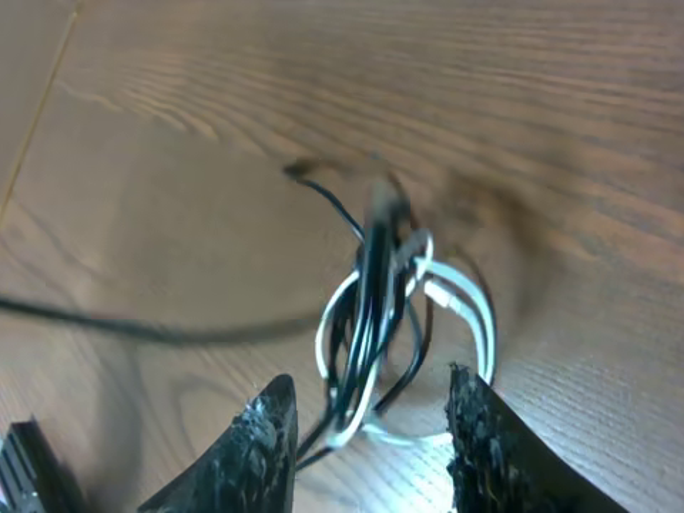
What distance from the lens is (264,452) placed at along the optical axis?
0.227 feet

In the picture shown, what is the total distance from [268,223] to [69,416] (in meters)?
0.34

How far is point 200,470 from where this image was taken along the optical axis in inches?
2.47

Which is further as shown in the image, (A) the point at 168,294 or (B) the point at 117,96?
(B) the point at 117,96

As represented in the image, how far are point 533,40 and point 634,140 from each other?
0.09 metres

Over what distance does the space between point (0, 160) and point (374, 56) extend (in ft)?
2.33

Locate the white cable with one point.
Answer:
(480,314)

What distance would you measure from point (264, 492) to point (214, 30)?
1.681 feet

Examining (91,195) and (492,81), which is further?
(91,195)

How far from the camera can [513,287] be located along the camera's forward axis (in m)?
0.24

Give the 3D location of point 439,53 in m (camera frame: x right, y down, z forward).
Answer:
(0.065, -0.136, 0.305)

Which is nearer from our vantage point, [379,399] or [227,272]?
[379,399]

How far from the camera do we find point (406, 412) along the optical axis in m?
0.27

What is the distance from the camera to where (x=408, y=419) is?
0.27 m

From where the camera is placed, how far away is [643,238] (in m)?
0.21

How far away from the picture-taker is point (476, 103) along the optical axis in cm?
28.0

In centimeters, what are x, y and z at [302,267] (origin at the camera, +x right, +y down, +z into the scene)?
(-2.8, 0.8, 34.1)

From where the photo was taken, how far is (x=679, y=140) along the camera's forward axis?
21.0 centimetres
